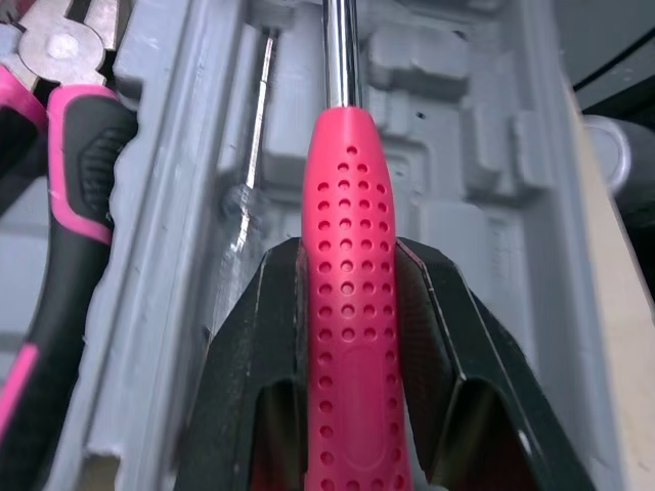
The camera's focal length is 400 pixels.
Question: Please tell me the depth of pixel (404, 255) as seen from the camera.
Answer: approximately 8 centimetres

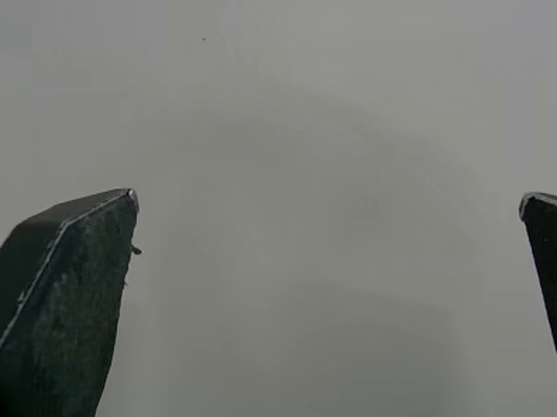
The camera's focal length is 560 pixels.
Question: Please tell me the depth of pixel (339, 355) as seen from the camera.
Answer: approximately 13 centimetres

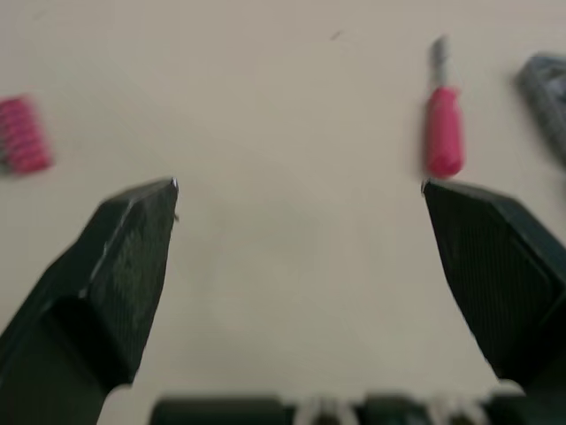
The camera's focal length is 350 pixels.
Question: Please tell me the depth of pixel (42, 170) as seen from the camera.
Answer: approximately 20 centimetres

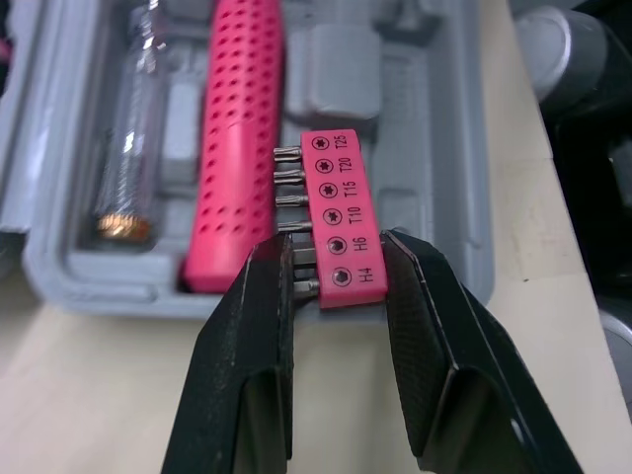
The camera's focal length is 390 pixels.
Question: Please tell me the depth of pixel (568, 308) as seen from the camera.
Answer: approximately 14 centimetres

